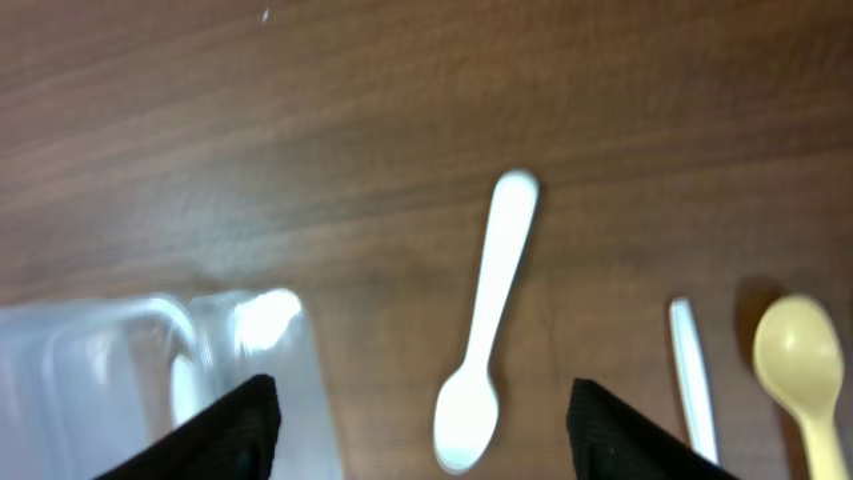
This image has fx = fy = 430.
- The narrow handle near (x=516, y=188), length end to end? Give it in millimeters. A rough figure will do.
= 109
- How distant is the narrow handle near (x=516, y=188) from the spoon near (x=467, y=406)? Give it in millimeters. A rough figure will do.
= 122
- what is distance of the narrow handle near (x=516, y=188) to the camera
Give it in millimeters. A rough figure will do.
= 227
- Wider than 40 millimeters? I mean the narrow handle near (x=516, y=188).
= No
